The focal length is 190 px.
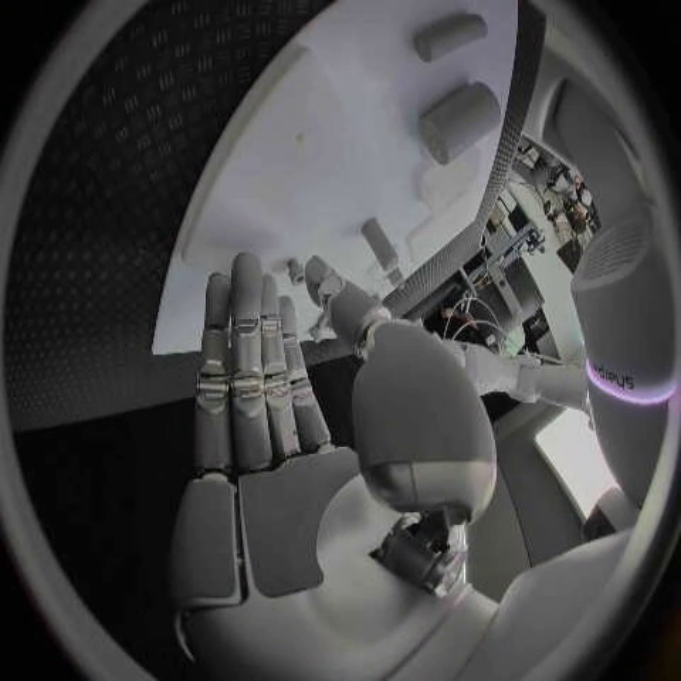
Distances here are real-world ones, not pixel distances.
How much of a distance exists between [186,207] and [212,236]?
21 millimetres

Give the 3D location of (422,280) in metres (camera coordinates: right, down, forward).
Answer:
(0.236, -0.129, 0.477)

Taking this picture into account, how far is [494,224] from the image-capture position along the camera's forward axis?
1003 millimetres

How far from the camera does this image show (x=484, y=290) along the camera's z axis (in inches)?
41.88

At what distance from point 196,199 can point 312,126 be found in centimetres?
6.9

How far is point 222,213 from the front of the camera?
8.2 centimetres

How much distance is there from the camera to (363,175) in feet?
0.386

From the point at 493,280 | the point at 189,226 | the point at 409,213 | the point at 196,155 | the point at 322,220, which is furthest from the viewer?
the point at 493,280

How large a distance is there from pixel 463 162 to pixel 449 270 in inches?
19.47

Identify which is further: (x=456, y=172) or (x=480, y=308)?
(x=480, y=308)

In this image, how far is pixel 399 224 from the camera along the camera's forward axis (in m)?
0.202

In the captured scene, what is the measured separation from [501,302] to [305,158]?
148.3cm

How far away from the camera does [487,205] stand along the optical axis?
28.6 centimetres

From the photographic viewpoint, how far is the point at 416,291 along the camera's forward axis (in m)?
0.550

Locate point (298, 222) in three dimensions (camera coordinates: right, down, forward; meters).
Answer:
(-0.025, -0.065, 0.120)

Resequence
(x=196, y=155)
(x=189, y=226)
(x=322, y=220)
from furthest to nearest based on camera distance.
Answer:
(x=322, y=220) > (x=189, y=226) > (x=196, y=155)

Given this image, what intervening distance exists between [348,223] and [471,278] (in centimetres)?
131.0

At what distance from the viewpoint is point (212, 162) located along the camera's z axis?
6.6cm

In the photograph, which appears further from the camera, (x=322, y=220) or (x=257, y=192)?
(x=322, y=220)

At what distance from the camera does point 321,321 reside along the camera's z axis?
0.297m

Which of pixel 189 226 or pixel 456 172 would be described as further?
pixel 456 172

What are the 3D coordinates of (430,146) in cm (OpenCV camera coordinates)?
(7.1, -11.6, 10.4)
